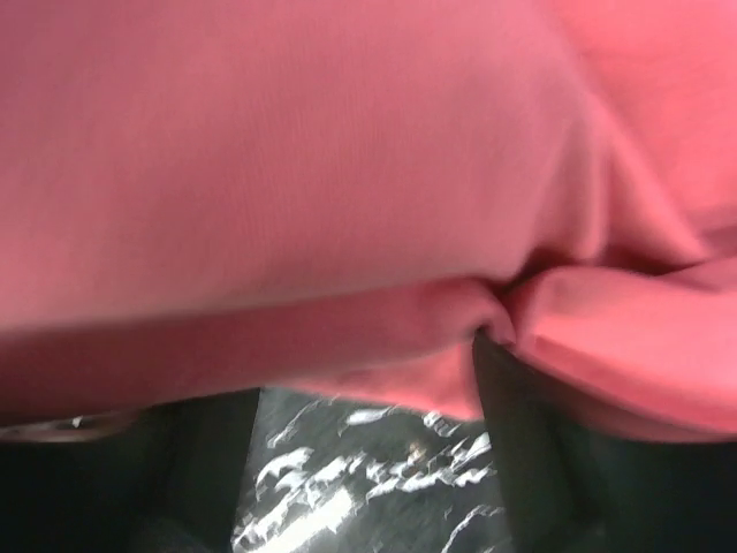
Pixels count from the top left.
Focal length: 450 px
Q1. Determine whether the point at (75,479) is located at a distance greater than 8.1 cm from the camera. (Y/N)
A1. N

Q2. Where along the depth axis is the point at (606,181), counting from the camera in centimetres? Roughly is fine.
A2. 15 cm

Q3. Find the distance between the point at (686,263) and the camera. [centimetres] Roughly is fine.
A3. 16 cm

